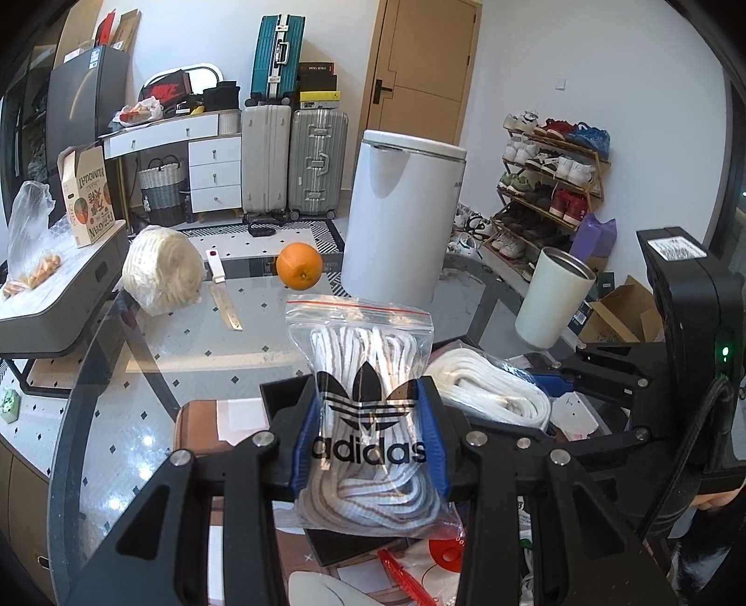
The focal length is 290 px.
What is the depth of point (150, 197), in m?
1.386
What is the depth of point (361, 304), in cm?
15.3
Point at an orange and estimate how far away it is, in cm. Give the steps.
Location: (299, 261)
Edges: (278, 256), (320, 276)
Size in pixels = sqrt((320 - 278)^2 + (276 - 256)^2) = 47 px
True size ≈ 6.3 cm
Distance from the camera = focal length * true size / size in pixels = 290 * 6.3 / 47 = 38.9 cm
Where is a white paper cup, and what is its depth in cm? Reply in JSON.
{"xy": [563, 280], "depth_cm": 28.3}
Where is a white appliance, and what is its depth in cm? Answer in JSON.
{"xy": [408, 179], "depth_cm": 28.7}
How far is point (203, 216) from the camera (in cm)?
161.6
